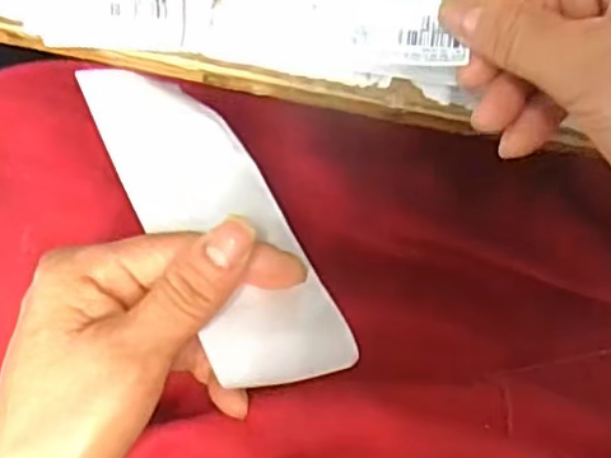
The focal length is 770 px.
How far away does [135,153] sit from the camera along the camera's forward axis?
300 mm

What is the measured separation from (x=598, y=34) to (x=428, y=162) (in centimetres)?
21.6

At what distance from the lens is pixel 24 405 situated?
0.244 m

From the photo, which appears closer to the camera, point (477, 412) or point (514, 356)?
point (477, 412)

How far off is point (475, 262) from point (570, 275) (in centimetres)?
4.8

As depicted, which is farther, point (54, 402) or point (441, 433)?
point (441, 433)

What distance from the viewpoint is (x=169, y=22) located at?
0.969 ft

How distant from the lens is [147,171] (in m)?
0.298

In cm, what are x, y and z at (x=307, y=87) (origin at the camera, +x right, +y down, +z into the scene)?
(0.1, -5.7, 30.7)

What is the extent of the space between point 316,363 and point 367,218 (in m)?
0.158

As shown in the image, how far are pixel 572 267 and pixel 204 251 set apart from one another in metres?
0.210

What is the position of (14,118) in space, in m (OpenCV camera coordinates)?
(-0.151, -0.057, 0.402)

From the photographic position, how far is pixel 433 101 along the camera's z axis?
311mm

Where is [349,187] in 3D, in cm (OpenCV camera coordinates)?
(2.5, -2.4, 44.3)

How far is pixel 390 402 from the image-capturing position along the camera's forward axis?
0.303 meters

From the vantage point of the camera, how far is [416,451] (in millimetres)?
278

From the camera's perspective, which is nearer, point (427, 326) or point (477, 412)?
point (477, 412)

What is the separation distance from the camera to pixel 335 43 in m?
0.304

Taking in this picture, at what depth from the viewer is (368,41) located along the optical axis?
0.280 m

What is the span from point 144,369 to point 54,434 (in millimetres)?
34

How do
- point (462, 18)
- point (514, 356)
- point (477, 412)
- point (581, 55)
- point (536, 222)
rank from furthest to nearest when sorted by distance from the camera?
1. point (536, 222)
2. point (514, 356)
3. point (477, 412)
4. point (462, 18)
5. point (581, 55)

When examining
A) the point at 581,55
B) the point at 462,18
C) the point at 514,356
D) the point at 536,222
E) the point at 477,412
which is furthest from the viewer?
the point at 536,222

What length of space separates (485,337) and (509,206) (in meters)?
0.084
